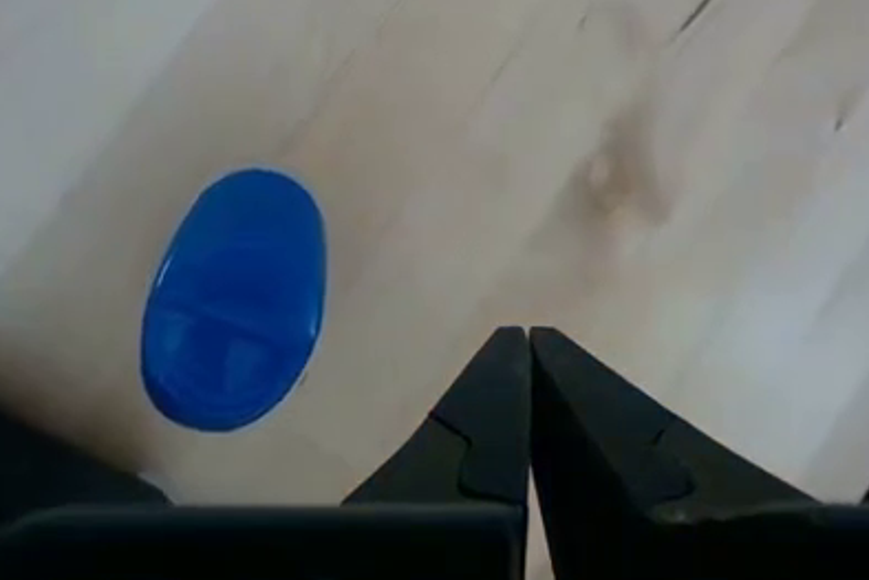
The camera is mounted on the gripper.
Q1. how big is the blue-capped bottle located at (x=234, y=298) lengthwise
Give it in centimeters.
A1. 7.4

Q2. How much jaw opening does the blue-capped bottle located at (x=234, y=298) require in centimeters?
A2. 4.5

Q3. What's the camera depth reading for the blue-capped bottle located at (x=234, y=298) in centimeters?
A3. 18.7

